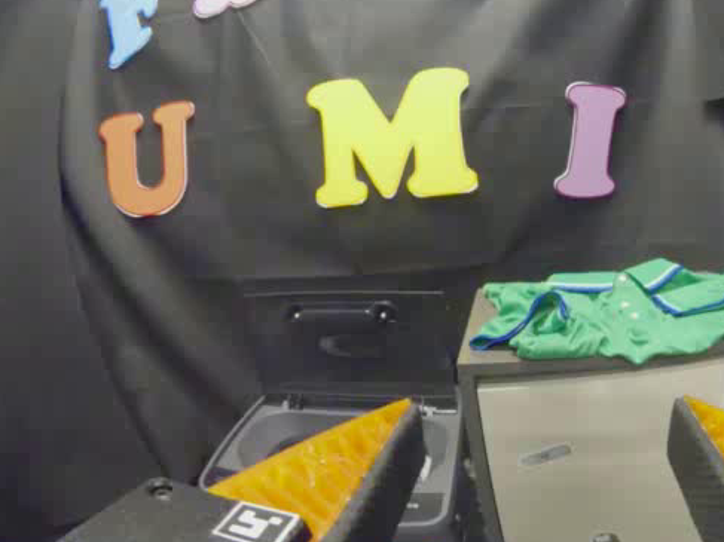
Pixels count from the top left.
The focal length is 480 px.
Which is closer: point <391, 149>, point <590, 517>?

point <590, 517>

How far away from the viewer does point <180, 271> sit? Measure in mm.

1208 millimetres

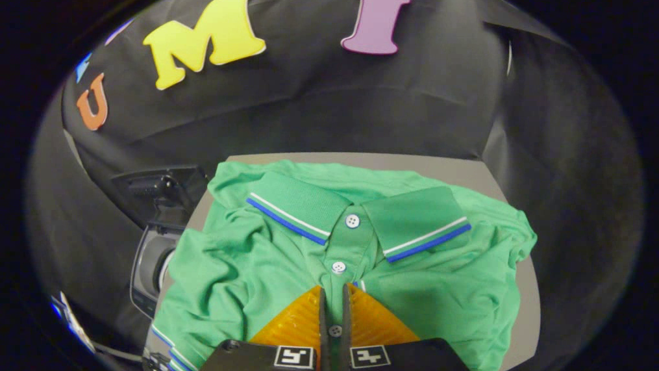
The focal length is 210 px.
Which is closer: point <459, 112>, point <231, 255>?

point <231, 255>

How far away from the viewer does point <501, 162> sit? Measure in mm.

417 millimetres

